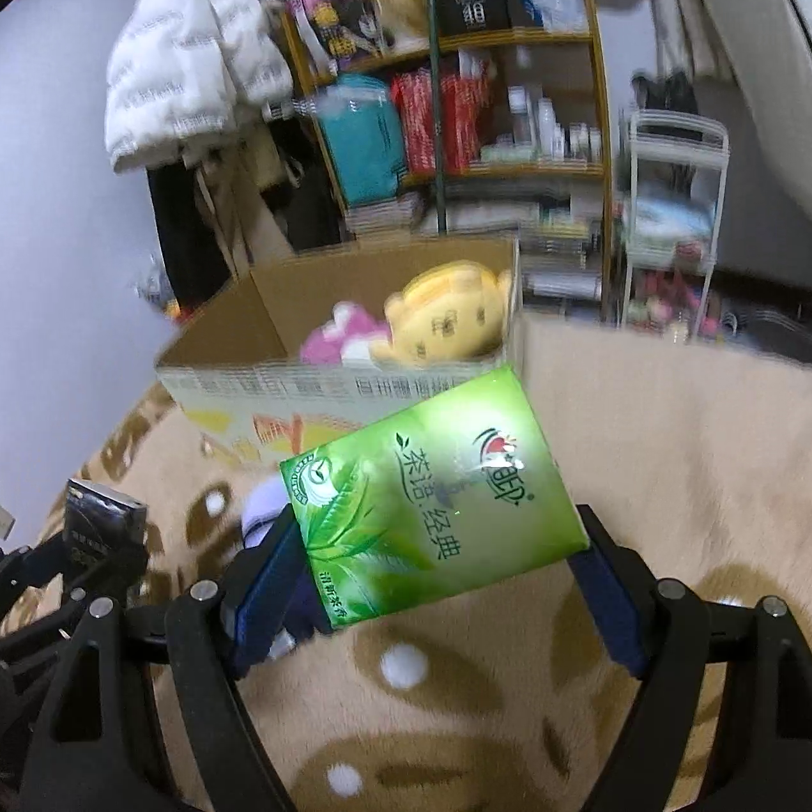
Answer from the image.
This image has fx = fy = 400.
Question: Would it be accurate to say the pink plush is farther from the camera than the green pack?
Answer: yes

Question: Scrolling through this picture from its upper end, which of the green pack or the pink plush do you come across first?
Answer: the pink plush

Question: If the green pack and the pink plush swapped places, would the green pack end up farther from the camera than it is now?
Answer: yes

